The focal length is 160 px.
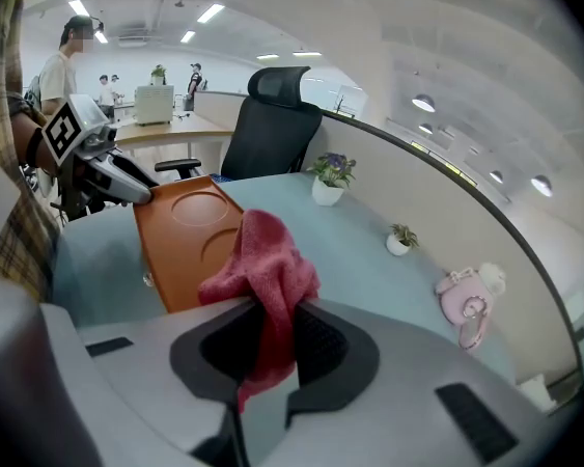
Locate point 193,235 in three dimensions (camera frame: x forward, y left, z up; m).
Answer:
(0.169, 0.119, -0.004)

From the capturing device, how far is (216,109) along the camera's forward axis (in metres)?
0.970

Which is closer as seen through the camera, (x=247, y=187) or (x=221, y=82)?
(x=247, y=187)

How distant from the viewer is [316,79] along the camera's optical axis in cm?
339.9

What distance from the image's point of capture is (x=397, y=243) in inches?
13.98

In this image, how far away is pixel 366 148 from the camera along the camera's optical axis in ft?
1.500

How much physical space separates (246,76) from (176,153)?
134.63 inches

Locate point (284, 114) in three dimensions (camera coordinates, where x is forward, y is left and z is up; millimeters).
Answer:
(507, 22, 459)

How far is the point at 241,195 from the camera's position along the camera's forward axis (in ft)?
1.245

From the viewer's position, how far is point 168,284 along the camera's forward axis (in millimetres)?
122

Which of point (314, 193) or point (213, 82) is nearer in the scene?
point (314, 193)

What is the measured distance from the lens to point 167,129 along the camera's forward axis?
2.167 feet

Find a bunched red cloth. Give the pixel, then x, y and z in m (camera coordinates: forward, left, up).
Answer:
[259, 258], at (0.111, 0.023, -0.019)

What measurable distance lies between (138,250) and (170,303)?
0.546 ft

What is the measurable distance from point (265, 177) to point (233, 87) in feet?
16.808

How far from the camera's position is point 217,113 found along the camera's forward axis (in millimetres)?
976

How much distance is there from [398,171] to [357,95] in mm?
4840

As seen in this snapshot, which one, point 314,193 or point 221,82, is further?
point 221,82
